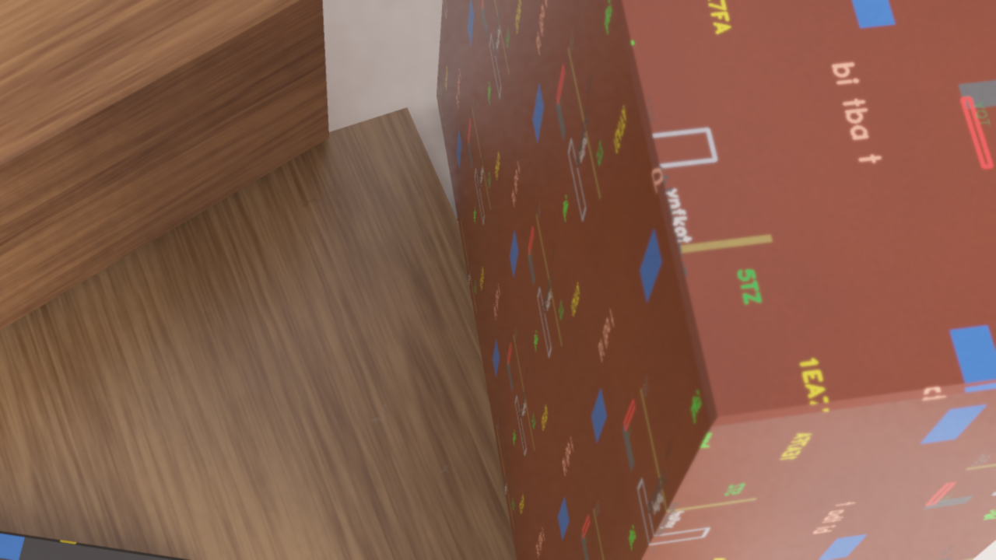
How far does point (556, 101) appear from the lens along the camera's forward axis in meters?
0.269

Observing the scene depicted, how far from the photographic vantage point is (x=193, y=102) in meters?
0.382

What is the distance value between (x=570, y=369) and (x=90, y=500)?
6.15 inches

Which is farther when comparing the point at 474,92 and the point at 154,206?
the point at 154,206

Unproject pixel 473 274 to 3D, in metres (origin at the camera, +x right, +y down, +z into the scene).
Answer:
(-0.006, -0.001, 0.412)

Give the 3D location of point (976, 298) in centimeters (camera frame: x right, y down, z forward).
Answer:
(5.7, 0.2, 20.3)

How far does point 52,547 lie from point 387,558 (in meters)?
0.076

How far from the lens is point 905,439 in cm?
21.2

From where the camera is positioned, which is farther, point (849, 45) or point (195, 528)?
point (195, 528)

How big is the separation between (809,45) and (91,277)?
247 millimetres

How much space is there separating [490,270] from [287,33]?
0.231 ft

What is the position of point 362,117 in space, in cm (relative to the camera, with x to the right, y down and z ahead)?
(-3.5, -4.2, 44.5)

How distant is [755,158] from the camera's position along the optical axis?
0.687 ft

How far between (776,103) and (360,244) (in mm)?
226

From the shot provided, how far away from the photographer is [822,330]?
0.200 metres

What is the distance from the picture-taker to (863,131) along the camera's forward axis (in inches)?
8.35

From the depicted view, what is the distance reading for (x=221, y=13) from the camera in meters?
0.372

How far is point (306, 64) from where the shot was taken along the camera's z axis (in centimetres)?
40.1

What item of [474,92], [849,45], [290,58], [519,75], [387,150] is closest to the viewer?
[849,45]

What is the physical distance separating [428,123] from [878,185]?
9.73 inches

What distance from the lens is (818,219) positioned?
0.677 feet

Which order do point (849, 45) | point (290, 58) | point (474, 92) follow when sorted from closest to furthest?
point (849, 45)
point (474, 92)
point (290, 58)

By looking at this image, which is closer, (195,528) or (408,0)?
(195,528)
